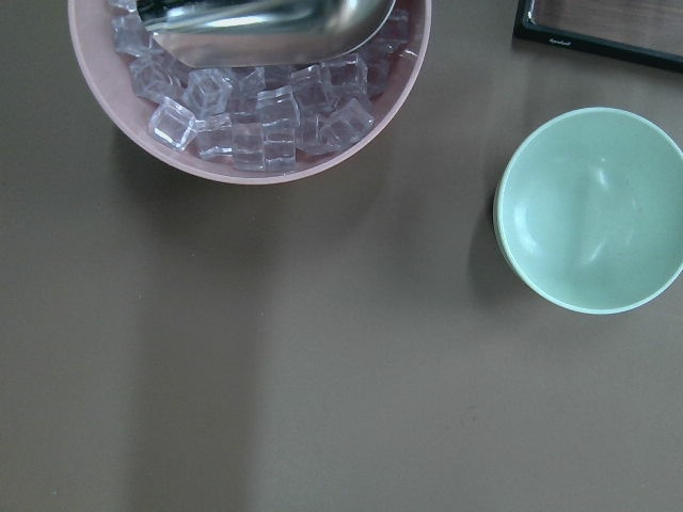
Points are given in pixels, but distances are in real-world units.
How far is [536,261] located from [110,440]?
0.340 metres

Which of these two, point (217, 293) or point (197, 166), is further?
point (217, 293)

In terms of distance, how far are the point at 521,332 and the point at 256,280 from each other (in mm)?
205

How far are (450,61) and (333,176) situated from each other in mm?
126

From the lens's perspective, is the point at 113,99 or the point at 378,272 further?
the point at 378,272

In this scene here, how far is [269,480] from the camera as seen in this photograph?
14.48 inches

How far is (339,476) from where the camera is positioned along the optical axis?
1.215ft

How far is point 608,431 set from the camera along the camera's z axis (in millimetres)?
380

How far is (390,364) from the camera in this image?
372mm

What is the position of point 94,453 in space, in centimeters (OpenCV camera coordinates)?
(-18.2, 14.7, 36.2)

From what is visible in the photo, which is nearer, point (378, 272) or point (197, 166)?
point (197, 166)

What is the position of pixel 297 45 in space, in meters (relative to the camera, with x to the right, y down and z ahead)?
(-0.026, -0.120, 0.283)

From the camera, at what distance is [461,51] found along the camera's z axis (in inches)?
14.78

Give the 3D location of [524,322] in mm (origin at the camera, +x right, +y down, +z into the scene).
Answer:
(139, 52, 377)

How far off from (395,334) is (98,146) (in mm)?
260

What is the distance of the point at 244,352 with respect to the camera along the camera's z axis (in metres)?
0.367

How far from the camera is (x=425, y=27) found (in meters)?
0.275

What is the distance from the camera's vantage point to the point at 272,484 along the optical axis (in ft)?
1.207

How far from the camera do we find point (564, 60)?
37.9cm

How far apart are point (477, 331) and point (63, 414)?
0.313 meters

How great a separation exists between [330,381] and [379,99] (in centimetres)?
20.5
